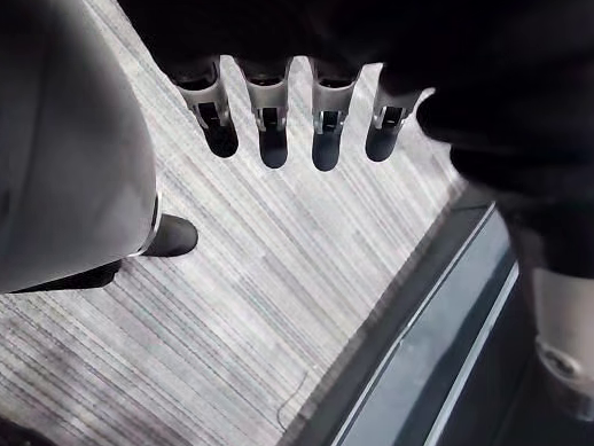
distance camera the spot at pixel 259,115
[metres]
Roughly 0.150 m.
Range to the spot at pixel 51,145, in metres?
Around 0.137 m.
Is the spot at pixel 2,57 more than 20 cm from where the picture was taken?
No.
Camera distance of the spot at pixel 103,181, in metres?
I'd estimate 0.177 m.
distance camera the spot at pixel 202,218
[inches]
23.3 in, roughly.
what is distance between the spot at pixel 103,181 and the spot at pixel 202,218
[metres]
It's about 0.420 m.
